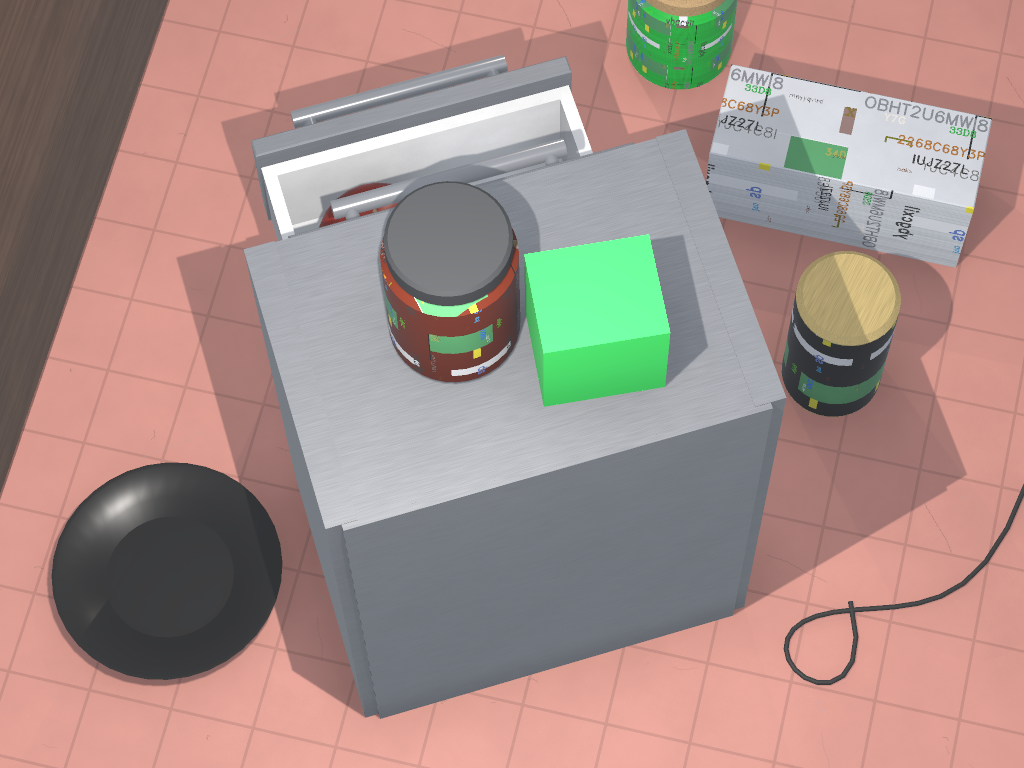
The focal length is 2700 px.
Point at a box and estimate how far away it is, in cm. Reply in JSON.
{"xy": [846, 165], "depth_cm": 177.2}
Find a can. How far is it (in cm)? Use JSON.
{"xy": [840, 333], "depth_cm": 168.6}
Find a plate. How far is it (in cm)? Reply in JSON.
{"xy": [167, 571], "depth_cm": 175.3}
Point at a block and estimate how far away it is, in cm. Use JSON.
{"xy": [596, 320], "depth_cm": 137.8}
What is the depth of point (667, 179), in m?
1.488
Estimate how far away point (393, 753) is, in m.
1.706
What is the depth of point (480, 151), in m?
1.702
